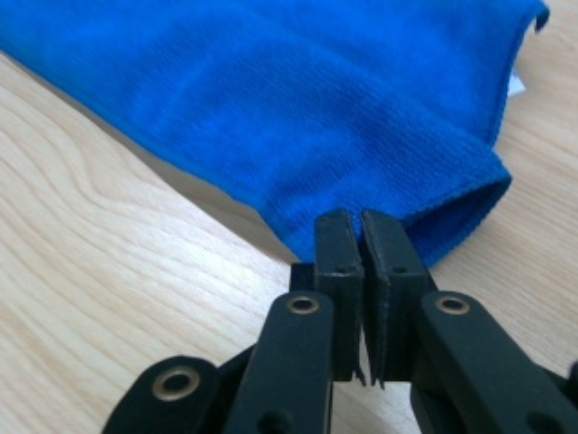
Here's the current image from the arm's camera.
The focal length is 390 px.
<question>What's the camera depth reading for the point at (197, 161), in inches? Return JSON.</question>
<answer>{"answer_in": 6.2}</answer>
<question>Estimate depth: the point at (139, 250). Give it in inches. Return JSON.</question>
<answer>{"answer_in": 5.7}</answer>
<question>Estimate, in the real 3D scene, the distance from the point at (512, 277) to the towel at (298, 89). Give it in inches. Return JSON.</question>
<answer>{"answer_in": 4.2}</answer>
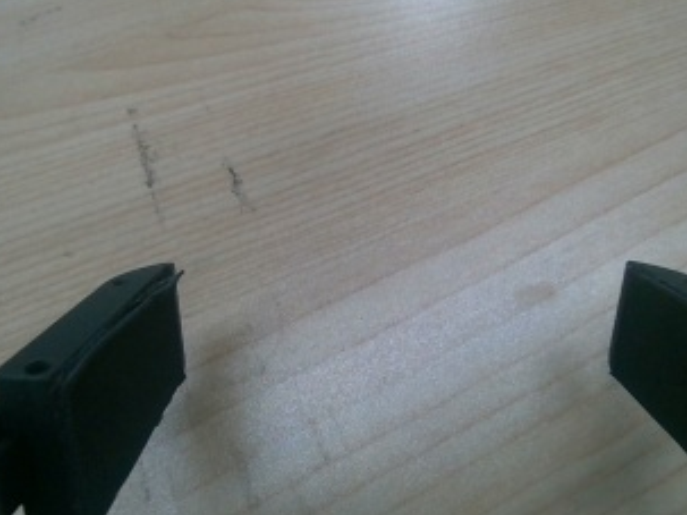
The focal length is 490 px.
<question>What's the camera depth reading for the point at (41, 203), in inches? Return JSON.</question>
<answer>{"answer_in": 5.1}</answer>
<question>Estimate depth: the point at (304, 262). Give it in inches. Return JSON.</question>
<answer>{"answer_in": 4.7}</answer>
<question>Estimate, in the real 3D scene, the distance from the point at (78, 171) to the point at (270, 434). Give it in inches. Return JSON.</question>
<answer>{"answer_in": 3.5}</answer>
